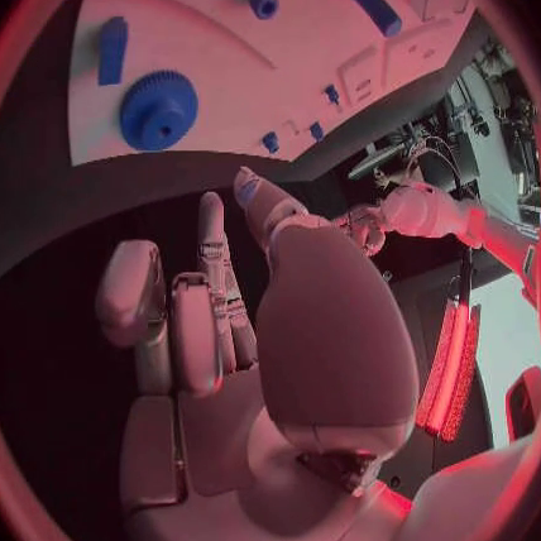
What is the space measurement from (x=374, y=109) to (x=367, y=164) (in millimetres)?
1350

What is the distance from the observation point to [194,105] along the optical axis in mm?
101

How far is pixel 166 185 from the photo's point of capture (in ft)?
0.665

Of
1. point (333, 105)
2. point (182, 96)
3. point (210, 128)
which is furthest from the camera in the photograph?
point (333, 105)

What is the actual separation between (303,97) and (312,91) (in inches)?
0.53

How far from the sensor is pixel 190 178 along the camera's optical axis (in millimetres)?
231

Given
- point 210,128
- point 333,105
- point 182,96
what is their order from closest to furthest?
1. point 182,96
2. point 210,128
3. point 333,105

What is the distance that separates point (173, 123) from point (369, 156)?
172.4 centimetres

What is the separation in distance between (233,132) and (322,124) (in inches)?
7.32

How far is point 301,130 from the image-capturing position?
10.28 inches

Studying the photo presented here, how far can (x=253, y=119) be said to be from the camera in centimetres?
17.8

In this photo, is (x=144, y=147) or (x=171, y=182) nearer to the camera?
(x=144, y=147)

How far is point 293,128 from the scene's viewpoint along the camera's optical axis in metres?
0.242

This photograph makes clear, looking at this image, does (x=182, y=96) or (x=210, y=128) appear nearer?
(x=182, y=96)

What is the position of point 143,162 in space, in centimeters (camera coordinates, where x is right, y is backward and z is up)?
(-13.3, -13.7, 9.2)

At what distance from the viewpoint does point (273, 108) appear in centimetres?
17.4

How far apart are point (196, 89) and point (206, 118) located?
38 mm

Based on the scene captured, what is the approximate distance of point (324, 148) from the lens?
39.9cm

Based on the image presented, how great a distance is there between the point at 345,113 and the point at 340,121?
0.101 feet

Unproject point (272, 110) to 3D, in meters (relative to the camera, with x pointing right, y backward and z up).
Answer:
(0.003, -0.177, 0.158)

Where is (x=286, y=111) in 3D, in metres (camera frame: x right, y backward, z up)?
(0.022, -0.191, 0.169)

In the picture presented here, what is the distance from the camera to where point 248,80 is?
118mm

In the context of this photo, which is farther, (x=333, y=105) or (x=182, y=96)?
(x=333, y=105)
